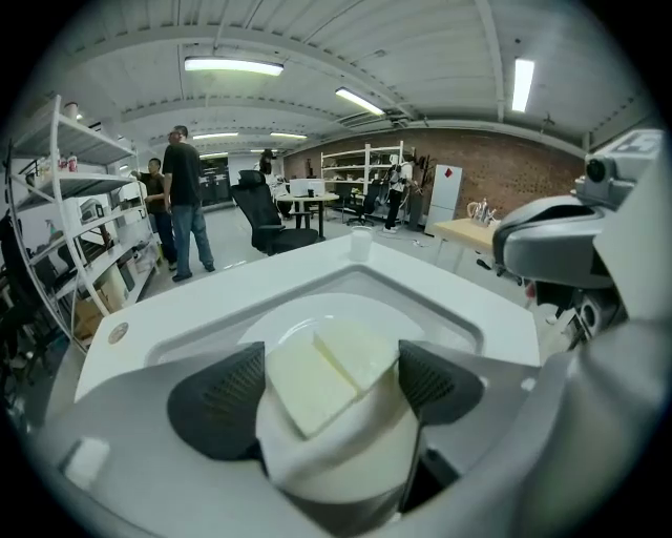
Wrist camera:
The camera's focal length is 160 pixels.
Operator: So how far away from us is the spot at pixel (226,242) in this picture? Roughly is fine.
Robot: 206 cm
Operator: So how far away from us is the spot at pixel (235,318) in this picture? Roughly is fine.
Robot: 14 cm
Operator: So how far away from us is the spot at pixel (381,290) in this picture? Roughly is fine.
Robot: 20 cm
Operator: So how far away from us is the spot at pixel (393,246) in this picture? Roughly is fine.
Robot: 195 cm
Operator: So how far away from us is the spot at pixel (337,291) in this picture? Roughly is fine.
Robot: 20 cm
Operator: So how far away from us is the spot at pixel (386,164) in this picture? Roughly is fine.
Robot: 264 cm
